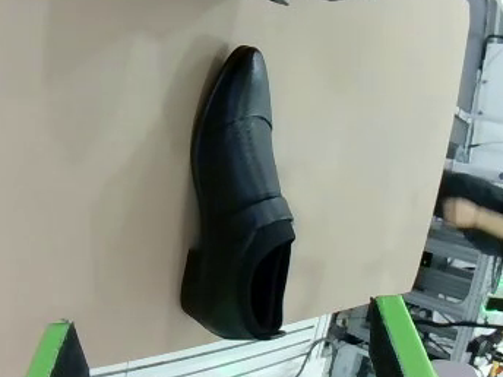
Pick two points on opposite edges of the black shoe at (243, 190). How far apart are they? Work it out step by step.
Actual size ≈ 26.8 cm
Opposite edges: (233, 338), (253, 48)
Apparent size = √((253 − 233)² + (338 − 48)²) = 291 px
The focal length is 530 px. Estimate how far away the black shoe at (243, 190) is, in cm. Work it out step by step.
Distance from the camera = focal length × actual size / apparent size = 530 × 26.8 / 291 = 48.8 cm
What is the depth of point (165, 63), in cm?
44.3
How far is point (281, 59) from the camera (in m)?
0.56
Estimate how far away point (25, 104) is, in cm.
35.6
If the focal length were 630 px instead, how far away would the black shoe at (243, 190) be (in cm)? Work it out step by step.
Distance from the camera = focal length × actual size / apparent size = 630 × 26.8 / 291 = 58.0 cm
